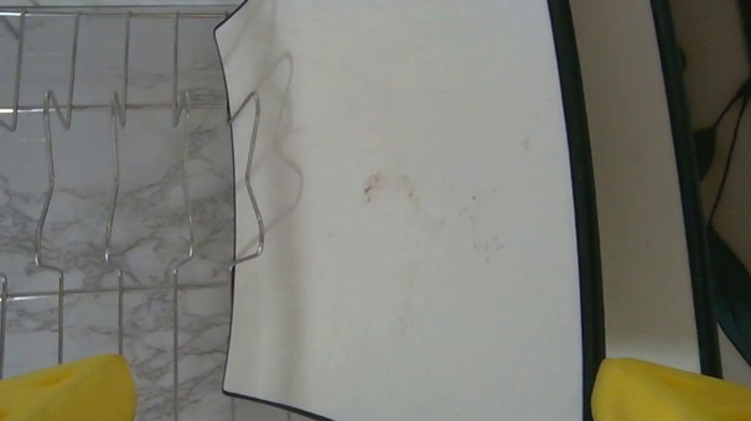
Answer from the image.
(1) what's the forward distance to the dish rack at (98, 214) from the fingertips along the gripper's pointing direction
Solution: 7.8 in
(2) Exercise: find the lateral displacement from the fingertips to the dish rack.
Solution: 6.6 in left
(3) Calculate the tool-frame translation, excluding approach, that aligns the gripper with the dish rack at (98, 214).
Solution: 6.6 in left, 2.6 in down
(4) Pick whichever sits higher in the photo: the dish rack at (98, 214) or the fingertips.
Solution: the dish rack at (98, 214)
